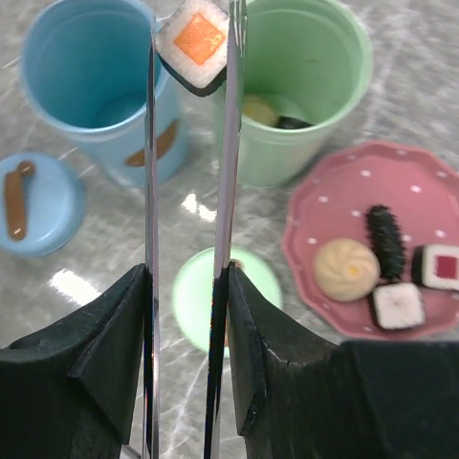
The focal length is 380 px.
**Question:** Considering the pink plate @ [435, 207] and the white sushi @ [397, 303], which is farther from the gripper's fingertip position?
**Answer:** the pink plate

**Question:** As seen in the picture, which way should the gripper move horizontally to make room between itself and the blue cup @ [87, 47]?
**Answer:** right

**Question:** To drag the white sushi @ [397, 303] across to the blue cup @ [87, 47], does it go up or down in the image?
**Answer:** up

